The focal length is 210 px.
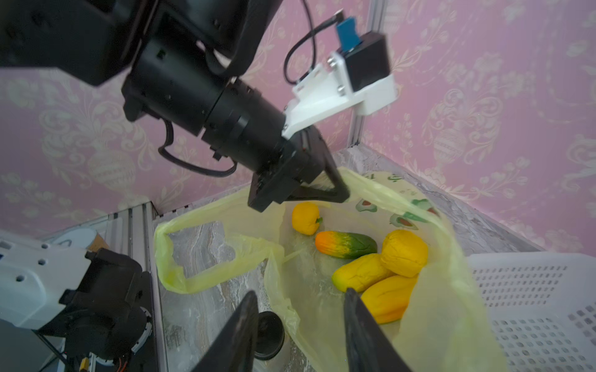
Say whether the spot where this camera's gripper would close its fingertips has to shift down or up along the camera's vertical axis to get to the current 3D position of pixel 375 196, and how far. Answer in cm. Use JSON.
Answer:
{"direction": "up", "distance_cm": 3.7}

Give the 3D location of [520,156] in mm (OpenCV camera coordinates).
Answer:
(492, -53, 466)

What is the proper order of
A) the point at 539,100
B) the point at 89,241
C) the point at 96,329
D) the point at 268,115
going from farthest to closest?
1. the point at 539,100
2. the point at 89,241
3. the point at 96,329
4. the point at 268,115

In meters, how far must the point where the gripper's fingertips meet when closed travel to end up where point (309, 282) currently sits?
0.33

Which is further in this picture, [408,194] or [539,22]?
[539,22]

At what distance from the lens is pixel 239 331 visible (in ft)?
0.23

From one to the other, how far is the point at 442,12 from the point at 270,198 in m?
0.65

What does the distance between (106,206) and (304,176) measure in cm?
58.3

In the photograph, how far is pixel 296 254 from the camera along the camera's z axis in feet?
1.44

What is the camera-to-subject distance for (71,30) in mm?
103

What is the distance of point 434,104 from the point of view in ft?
1.92

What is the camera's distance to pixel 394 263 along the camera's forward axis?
0.35m

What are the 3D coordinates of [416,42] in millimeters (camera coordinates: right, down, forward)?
(324, -361, 579)

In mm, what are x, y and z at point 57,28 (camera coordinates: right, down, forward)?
(-117, -69, 101)

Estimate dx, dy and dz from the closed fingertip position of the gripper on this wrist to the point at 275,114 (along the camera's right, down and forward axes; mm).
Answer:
(-19, -102, 78)

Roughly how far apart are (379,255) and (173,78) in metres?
0.40

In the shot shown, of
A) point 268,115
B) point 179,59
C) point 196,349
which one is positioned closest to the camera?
point 179,59

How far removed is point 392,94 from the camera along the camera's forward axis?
15.6 centimetres

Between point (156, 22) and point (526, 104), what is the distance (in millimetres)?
642

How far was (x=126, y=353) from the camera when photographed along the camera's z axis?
296 mm

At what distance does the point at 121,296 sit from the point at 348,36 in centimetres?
34.8

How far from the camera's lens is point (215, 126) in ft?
0.51

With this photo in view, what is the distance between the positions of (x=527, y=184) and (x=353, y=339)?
25.00 inches

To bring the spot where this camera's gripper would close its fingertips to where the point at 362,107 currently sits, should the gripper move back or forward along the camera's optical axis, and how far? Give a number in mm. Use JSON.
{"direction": "forward", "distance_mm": 67}

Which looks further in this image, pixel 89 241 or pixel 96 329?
pixel 89 241

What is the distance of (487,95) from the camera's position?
0.48 meters

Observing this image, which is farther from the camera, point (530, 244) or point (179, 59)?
point (530, 244)
